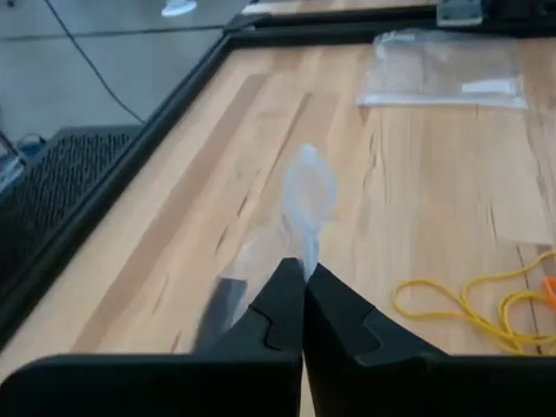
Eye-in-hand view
foreground pick, the spot at (232, 236) vs the spot at (0, 34): The spot at (232, 236)
farther-by the spot at (323, 244) vs the spot at (285, 318): 8.7 inches
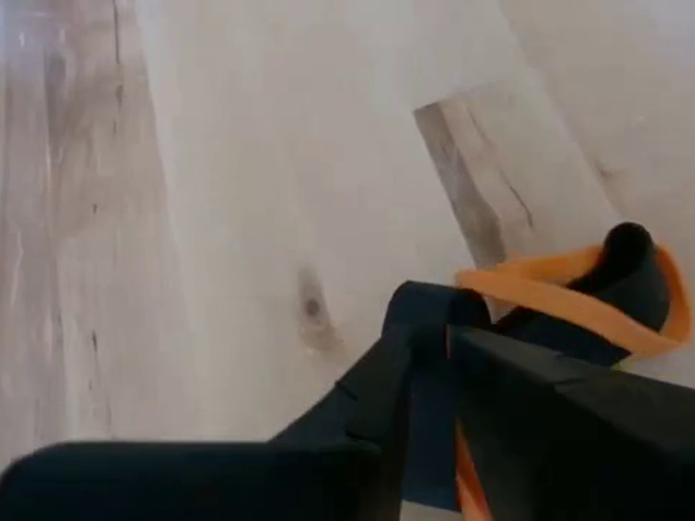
foreground pick, the spot at (521, 193) vs the spot at (87, 136): The spot at (521, 193)
